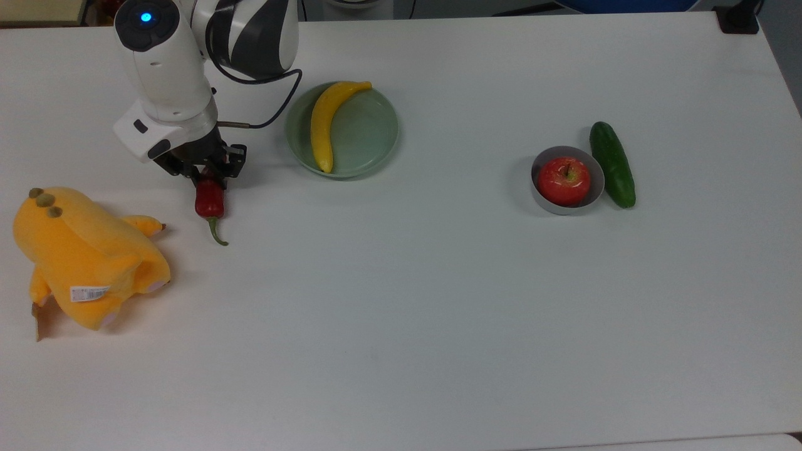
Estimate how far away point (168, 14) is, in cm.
60.1
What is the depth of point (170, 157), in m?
0.85
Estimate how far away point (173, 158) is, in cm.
86.5
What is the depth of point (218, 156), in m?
0.83
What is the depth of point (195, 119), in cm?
70.8
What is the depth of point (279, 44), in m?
0.67
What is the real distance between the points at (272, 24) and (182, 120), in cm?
16.6
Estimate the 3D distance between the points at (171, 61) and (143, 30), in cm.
4.0
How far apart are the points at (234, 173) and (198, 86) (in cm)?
21.5
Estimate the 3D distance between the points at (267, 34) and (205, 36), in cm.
7.8
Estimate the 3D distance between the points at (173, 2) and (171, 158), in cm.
29.9
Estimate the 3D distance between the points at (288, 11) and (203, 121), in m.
0.18
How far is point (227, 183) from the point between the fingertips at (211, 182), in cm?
3.2
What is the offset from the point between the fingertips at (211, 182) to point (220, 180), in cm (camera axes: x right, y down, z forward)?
2.5, -0.2, -3.0
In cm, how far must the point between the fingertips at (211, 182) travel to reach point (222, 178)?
4.0
